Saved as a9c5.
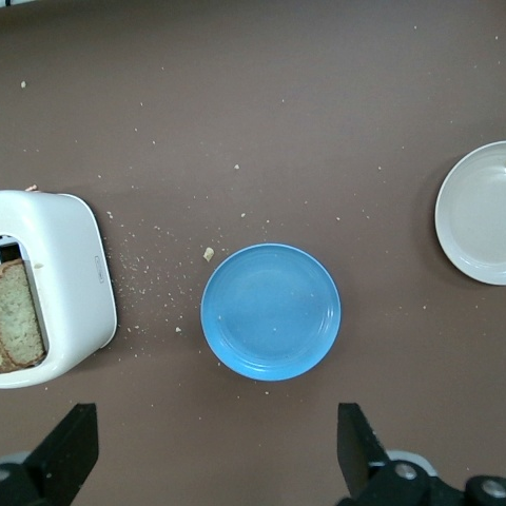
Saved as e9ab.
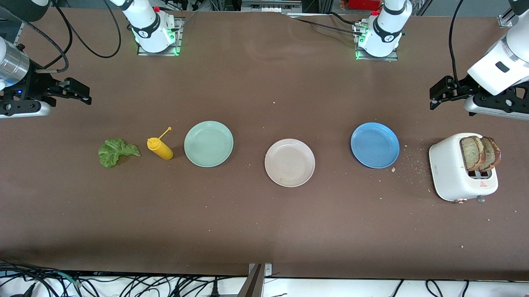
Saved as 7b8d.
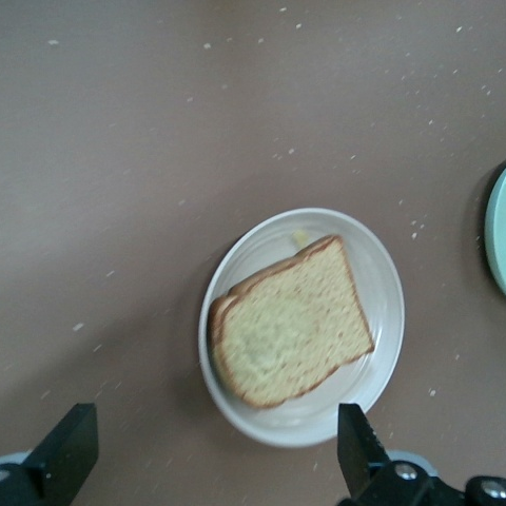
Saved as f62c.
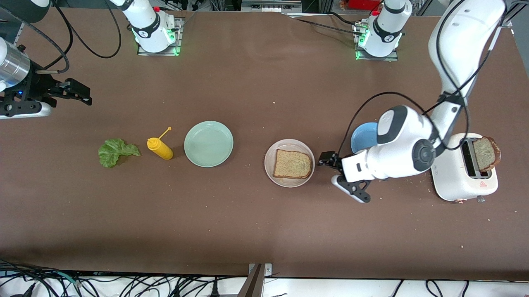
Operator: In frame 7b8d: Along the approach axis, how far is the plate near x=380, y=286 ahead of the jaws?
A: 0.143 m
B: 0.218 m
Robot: B
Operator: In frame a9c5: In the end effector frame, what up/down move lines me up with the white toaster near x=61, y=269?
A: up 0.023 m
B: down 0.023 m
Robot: A
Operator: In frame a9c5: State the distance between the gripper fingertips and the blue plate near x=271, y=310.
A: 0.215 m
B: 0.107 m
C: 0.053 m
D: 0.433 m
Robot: D
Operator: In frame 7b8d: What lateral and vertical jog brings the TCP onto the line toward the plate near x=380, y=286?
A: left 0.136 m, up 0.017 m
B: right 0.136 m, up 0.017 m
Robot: B
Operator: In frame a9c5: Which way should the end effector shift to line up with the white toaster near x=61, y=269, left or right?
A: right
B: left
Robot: B
